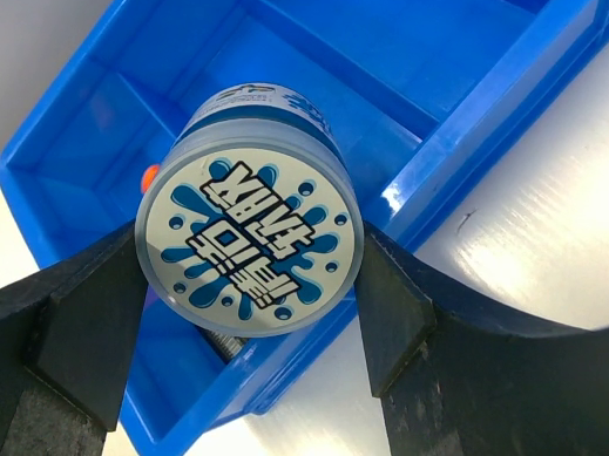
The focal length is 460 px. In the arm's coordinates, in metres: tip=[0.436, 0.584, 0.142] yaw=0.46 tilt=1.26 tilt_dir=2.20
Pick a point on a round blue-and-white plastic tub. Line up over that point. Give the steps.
Round blue-and-white plastic tub: pixel (249, 224)
Where the gripper would land: (250, 230)
Error right in the image ≈ 0.014 m
Error up in the image ≈ -0.006 m
Image right, in the arm's axes = (cos(yaw), sin(yaw)) = (cos(0.46), sin(0.46)) = (0.896, 0.444)
Image up, in the arm's axes = (-sin(yaw), cos(yaw)) = (-0.444, 0.896)
Move = error right × image right + error up × image up = 0.014 × (0.896, 0.444) + (-0.006) × (-0.444, 0.896) = (0.015, 0.001) m
New position = tip + move = (0.436, 0.584) + (0.015, 0.001) = (0.451, 0.585) m
Length of the move = √(0.015² + 0.001²) = 0.015 m
Lined up before moving (within 0.02 m)? 0.015 < 0.02, so yes
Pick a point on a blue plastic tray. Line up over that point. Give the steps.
Blue plastic tray: pixel (431, 19)
Where the gripper would land: (250, 230)
Error right in the image ≈ 0.055 m
Error up in the image ≈ 0.131 m
Image right, in the arm's axes = (cos(yaw), sin(yaw)) = (cos(0.46), sin(0.46)) = (0.896, 0.444)
Image up, in the arm's axes = (-sin(yaw), cos(yaw)) = (-0.444, 0.896)
Move = error right × image right + error up × image up = 0.055 × (0.896, 0.444) + 0.131 × (-0.444, 0.896) = (-0.009, 0.142) m
New position = tip + move = (0.436, 0.584) + (-0.009, 0.142) = (0.427, 0.726) m
Length of the move = √((-0.009)² + 0.142²) = 0.142 m
Lined up before moving (within 0.02 m)? 0.142 ≥ 0.02, so no
